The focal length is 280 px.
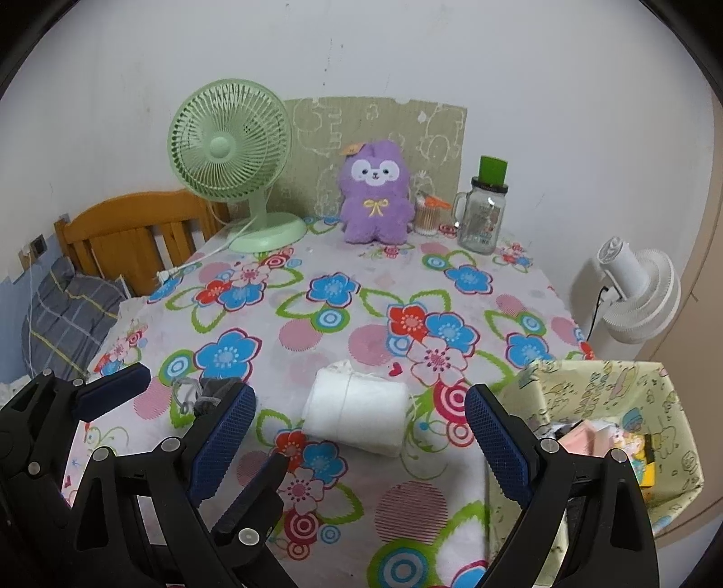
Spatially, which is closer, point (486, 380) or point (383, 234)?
point (486, 380)

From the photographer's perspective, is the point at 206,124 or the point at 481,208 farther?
the point at 481,208

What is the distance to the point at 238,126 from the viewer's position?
0.32m

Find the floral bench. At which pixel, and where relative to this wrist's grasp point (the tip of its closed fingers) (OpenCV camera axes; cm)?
(353, 312), offset (-0.9, -3.3, 23.0)

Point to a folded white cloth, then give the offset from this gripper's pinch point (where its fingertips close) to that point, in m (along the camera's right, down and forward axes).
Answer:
(357, 419), offset (-0.002, 0.054, 0.091)

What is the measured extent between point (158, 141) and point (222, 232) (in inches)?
13.83

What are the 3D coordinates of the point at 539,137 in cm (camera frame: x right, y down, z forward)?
(40.7, -39.1, 44.1)

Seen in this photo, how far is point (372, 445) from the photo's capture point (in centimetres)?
20.9

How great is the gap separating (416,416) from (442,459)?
0.161 feet

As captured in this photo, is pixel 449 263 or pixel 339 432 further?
pixel 449 263

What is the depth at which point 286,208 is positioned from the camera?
624mm

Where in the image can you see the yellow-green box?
(633,407)

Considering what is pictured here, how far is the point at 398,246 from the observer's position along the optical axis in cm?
50.8

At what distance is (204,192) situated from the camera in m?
0.39

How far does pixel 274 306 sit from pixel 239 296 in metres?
0.07

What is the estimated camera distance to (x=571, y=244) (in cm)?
58.9

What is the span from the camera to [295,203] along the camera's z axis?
616mm

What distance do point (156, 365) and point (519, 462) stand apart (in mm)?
369

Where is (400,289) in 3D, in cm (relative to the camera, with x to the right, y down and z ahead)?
(5.9, -3.0, 40.2)

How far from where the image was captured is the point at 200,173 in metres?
0.36
